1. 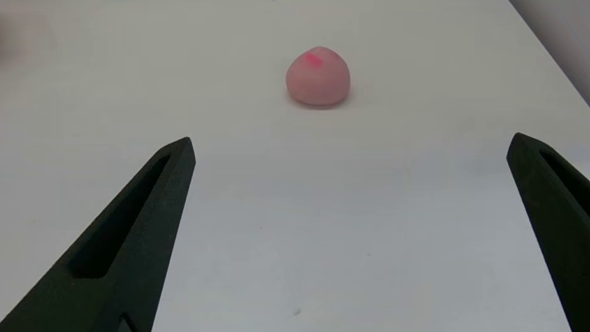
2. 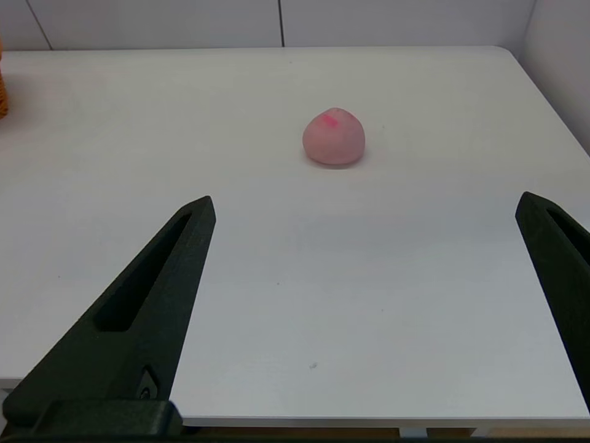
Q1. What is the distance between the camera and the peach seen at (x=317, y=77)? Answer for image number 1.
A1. 39.4 centimeters

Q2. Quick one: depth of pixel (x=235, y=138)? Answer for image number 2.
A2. 47.7 centimeters

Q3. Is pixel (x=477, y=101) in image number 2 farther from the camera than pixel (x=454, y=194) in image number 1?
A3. yes

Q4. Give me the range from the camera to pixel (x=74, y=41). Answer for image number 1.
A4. 56.3 centimeters

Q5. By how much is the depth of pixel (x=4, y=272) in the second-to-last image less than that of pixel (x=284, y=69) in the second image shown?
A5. 29.7 centimeters

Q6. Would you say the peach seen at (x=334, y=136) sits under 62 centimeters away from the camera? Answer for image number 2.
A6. yes

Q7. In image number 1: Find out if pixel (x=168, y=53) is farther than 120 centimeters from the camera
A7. no

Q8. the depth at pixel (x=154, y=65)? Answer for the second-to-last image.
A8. 50.2 centimeters

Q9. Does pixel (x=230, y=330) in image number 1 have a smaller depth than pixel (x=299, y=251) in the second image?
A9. yes

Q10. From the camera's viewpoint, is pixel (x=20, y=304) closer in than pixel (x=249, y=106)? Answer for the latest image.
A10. yes

